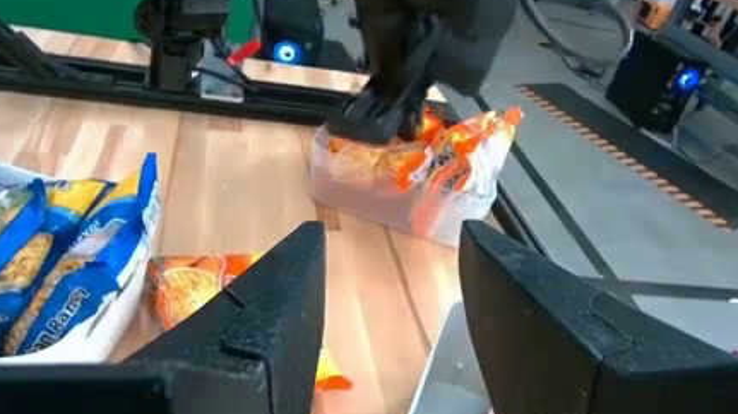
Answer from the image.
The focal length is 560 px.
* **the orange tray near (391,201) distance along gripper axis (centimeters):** 40.5
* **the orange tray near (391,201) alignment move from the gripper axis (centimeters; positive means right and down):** (2.6, 17.8)
